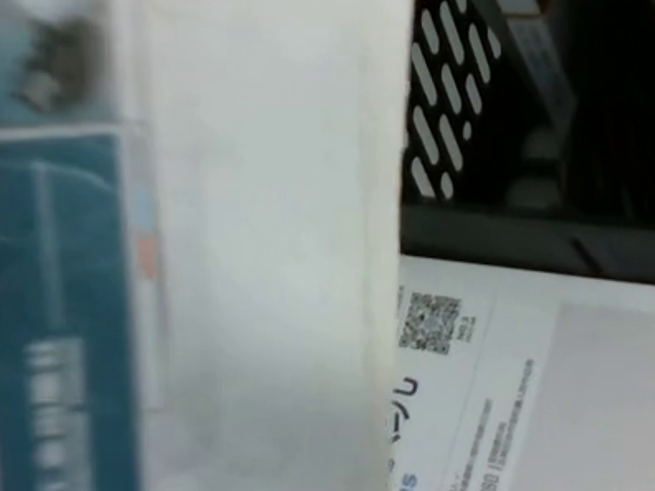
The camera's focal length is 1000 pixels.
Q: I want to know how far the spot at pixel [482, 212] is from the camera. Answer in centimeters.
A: Somewhere near 32.0 centimeters.
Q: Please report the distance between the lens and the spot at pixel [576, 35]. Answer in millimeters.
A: That's 332 millimeters.
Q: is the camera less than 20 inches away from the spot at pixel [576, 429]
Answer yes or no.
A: Yes.
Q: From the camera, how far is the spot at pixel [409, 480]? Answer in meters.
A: I'd say 0.346 meters.
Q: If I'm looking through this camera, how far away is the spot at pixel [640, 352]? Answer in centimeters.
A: It's about 32.2 centimeters away.
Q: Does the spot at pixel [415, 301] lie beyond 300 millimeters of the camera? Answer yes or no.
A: Yes.
